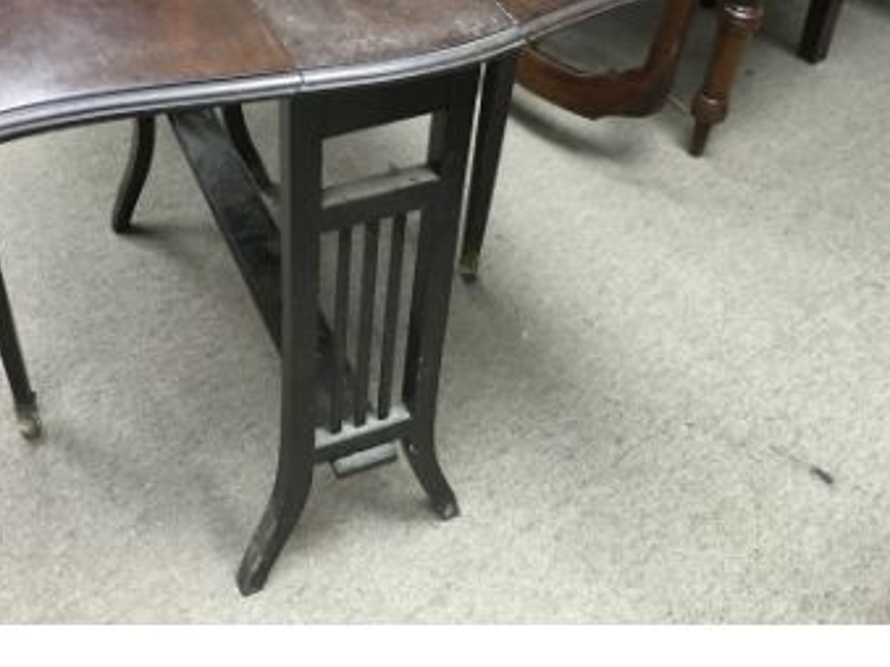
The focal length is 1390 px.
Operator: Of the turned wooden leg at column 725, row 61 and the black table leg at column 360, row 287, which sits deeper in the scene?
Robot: turned wooden leg
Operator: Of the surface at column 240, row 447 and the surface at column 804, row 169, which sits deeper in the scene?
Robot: surface at column 804, row 169
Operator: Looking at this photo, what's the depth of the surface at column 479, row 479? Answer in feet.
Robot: 5.6
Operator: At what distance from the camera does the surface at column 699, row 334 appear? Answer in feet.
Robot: 6.2
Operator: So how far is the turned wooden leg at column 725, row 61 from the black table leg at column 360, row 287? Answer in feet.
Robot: 2.5
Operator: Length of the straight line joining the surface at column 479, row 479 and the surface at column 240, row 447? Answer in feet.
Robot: 1.0
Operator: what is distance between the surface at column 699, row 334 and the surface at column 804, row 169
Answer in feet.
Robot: 1.4
